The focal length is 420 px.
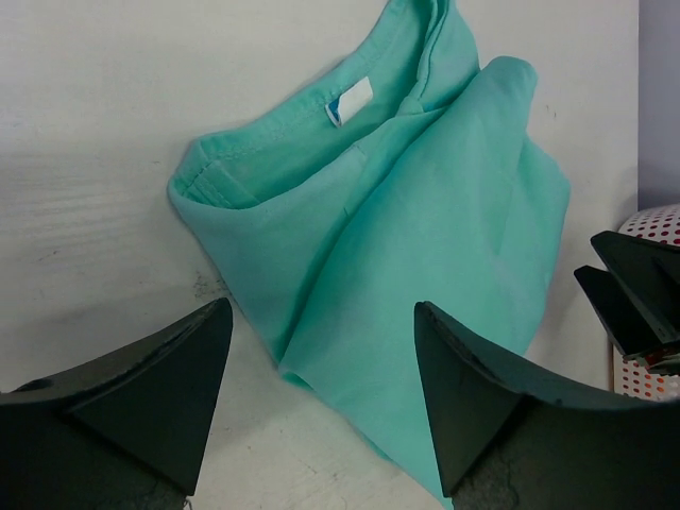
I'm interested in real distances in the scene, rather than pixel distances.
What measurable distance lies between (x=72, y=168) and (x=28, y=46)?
0.134ft

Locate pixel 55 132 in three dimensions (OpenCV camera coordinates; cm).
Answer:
(-9.9, -4.5, 14.4)

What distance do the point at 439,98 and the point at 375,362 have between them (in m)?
0.161

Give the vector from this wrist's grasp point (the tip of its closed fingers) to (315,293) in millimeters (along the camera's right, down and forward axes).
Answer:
(-6, -1, 45)

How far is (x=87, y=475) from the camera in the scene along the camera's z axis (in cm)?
6.6

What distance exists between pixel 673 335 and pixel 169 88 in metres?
0.302

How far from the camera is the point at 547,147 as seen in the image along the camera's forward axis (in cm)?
38.6

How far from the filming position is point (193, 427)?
110 millimetres

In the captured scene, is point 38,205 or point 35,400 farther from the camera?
point 38,205

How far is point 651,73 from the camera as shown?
57.5 centimetres

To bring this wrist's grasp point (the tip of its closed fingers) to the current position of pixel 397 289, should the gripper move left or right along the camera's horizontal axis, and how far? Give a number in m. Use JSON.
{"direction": "right", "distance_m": 0.034}

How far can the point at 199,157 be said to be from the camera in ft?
0.561

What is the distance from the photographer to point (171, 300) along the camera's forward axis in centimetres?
17.4

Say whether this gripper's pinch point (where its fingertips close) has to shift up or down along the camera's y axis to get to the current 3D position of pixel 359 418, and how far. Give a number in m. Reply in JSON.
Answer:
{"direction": "down", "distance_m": 0.058}

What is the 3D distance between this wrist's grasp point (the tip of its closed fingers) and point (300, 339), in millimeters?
45

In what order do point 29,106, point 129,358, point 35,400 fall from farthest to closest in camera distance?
point 29,106 > point 129,358 > point 35,400

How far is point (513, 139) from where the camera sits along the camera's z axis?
0.247 m

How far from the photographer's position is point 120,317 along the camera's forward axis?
0.161 m

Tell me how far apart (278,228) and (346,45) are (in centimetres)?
11.5

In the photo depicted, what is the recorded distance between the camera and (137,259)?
0.164m

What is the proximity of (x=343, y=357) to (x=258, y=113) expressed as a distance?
11.9 centimetres

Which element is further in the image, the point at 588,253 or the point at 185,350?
the point at 588,253

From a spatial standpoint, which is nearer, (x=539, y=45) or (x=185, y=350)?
(x=185, y=350)

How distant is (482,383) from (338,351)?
0.112 m

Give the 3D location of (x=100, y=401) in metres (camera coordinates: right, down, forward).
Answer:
(-0.039, 0.023, 0.068)

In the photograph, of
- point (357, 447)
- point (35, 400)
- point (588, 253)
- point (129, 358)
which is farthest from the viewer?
point (588, 253)

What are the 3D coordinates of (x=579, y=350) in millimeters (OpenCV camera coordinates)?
(270, 101, 463)
